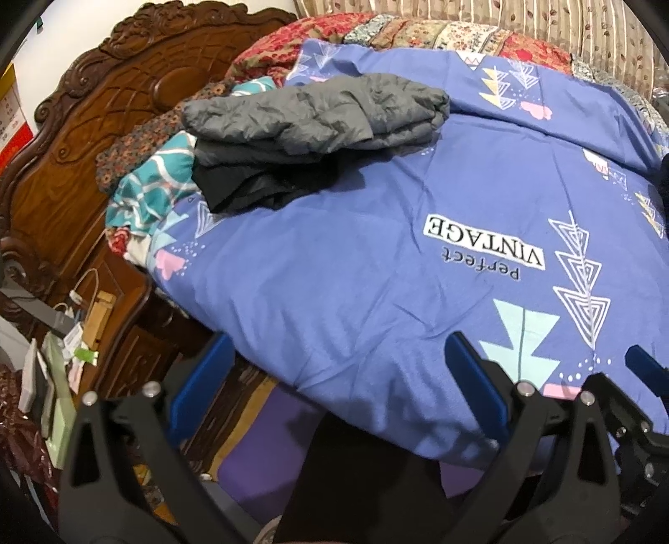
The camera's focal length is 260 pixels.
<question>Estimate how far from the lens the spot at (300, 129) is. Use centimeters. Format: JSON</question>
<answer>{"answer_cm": 31.6}</answer>
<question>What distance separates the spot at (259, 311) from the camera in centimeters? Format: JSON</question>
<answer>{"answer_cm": 30.0}</answer>
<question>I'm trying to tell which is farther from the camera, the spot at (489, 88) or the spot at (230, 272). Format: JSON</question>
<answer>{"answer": "spot at (489, 88)"}</answer>
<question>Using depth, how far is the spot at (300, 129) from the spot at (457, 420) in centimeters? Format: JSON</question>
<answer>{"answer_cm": 38.7}</answer>
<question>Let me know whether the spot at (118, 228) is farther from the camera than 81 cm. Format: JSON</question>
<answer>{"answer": false}</answer>
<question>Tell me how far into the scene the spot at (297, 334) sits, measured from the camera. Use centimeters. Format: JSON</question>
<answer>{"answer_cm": 26.6}</answer>
